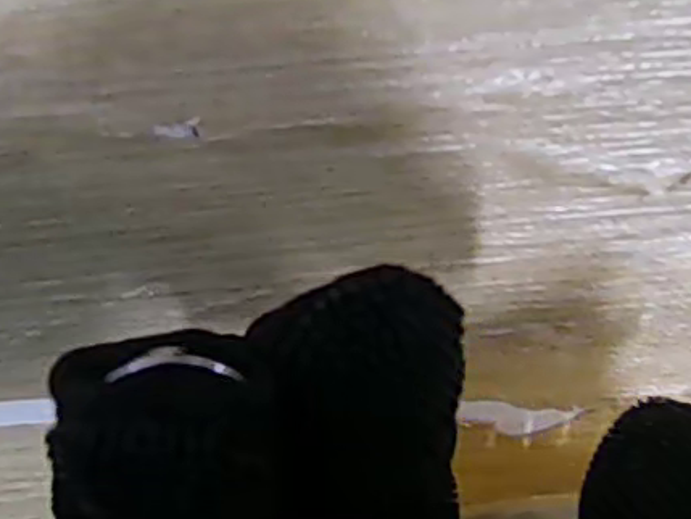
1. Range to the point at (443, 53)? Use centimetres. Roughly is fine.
10 centimetres
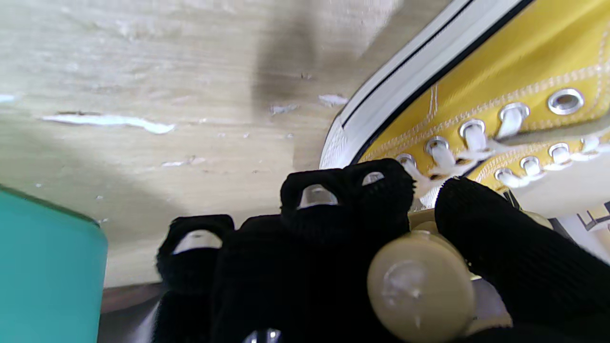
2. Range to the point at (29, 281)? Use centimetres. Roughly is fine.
16 centimetres
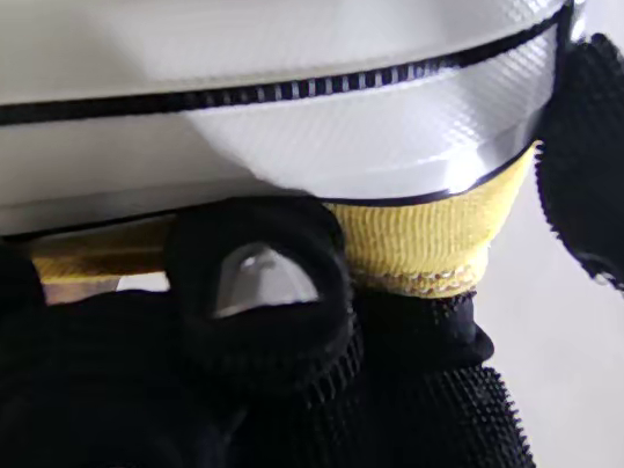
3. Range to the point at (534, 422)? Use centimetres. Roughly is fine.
52 centimetres
